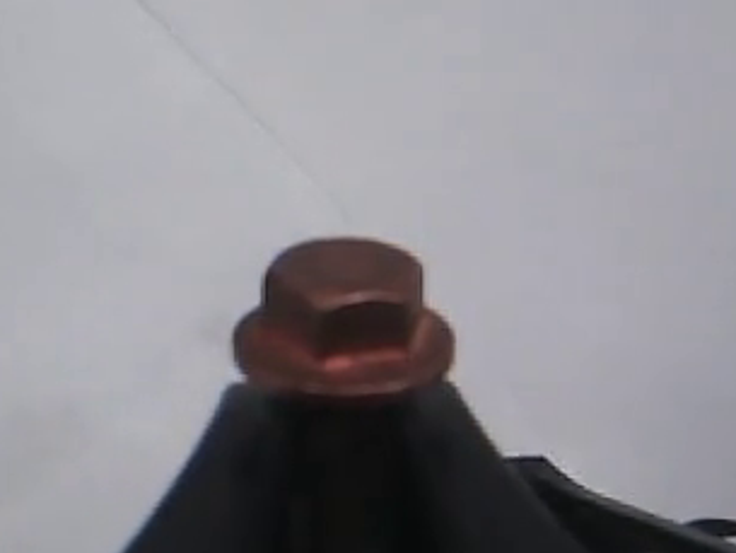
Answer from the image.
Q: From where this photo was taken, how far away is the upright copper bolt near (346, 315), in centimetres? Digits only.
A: 10
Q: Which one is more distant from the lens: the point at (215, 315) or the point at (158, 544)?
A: point at (215, 315)
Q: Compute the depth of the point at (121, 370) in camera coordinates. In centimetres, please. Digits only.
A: 53
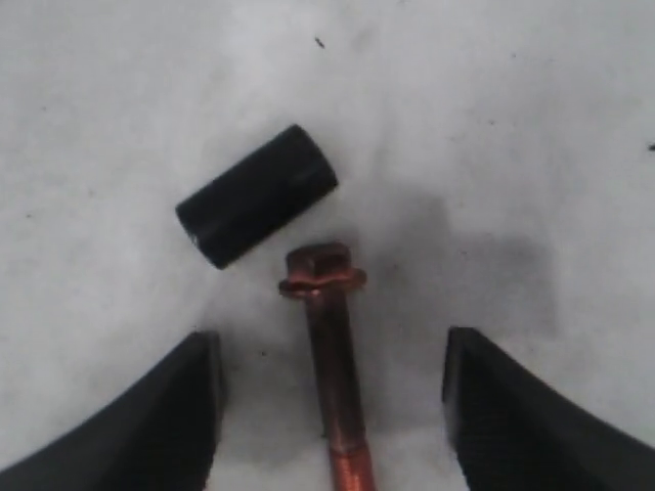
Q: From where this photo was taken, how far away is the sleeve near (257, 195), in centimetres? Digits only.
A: 11
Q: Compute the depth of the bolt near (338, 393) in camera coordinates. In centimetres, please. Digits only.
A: 12
